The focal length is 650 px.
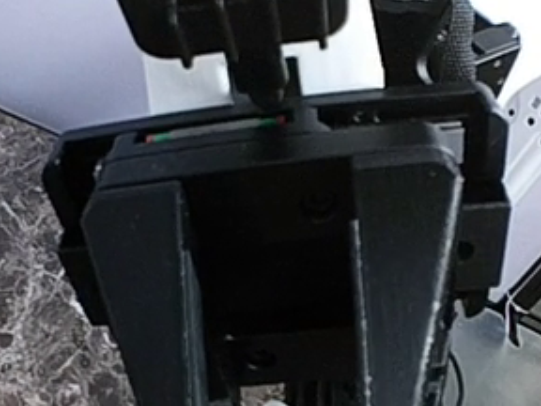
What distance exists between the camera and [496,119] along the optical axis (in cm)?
13.7

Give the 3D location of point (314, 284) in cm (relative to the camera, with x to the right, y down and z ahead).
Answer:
(1.0, 1.8, 14.3)

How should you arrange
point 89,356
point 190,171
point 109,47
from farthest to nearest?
point 109,47 → point 89,356 → point 190,171

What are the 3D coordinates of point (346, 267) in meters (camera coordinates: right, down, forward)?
(0.017, 0.014, 0.140)

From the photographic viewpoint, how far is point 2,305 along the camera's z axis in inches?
19.11

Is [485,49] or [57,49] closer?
[485,49]

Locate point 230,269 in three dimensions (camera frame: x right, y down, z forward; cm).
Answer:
(-0.9, 1.4, 13.8)

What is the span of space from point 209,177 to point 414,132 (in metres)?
0.040

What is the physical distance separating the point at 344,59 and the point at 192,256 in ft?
0.222

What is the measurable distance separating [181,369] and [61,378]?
1.327 feet

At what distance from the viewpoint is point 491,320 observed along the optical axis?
819mm

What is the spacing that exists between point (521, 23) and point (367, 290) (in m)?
0.231

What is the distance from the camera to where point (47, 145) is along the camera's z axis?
0.676 metres

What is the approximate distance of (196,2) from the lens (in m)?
0.106

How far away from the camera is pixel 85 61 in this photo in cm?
71.2

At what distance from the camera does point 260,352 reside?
153mm

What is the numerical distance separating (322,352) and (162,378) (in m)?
0.062

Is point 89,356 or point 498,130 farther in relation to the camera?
point 89,356

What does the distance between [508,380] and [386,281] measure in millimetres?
710

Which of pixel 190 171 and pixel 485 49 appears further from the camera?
pixel 485 49

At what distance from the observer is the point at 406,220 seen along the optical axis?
10.8 centimetres

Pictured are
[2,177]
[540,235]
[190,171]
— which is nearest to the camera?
[190,171]

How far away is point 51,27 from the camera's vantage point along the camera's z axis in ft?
2.274
